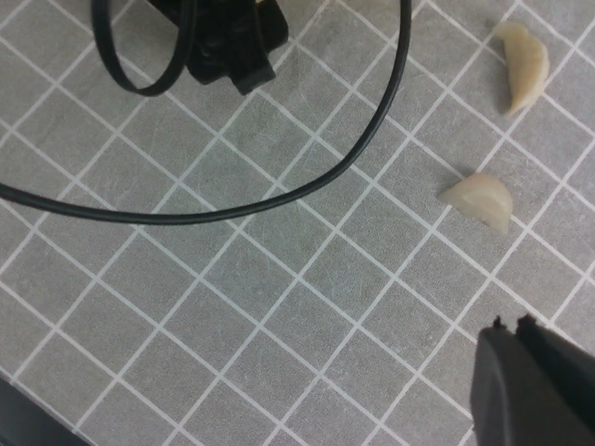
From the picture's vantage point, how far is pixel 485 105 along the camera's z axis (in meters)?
0.378

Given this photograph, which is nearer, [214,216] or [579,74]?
[214,216]

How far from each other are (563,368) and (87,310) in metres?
0.310

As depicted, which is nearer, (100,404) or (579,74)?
(100,404)

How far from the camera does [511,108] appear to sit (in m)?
0.376

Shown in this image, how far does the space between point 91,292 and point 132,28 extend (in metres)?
0.170

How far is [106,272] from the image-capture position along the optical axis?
0.350 m

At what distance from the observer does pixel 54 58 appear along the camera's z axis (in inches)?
14.10

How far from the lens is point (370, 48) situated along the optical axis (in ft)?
1.232

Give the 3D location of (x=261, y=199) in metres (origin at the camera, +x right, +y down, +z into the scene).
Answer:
(-0.023, -0.015, 0.362)

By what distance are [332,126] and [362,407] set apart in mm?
181

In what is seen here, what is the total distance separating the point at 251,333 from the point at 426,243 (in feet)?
0.417

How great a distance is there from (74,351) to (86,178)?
0.108 meters

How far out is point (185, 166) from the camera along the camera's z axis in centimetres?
35.9

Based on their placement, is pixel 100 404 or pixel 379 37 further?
pixel 379 37

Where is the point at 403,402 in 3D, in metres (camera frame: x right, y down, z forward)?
(0.067, 0.114, 0.356)

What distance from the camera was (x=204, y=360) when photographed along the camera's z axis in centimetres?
35.0

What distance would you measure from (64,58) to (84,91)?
2.4 centimetres

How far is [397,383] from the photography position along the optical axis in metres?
0.357

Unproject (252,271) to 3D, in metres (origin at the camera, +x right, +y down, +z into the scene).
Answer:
(-0.029, 0.031, 0.357)

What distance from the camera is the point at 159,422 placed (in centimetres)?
34.4
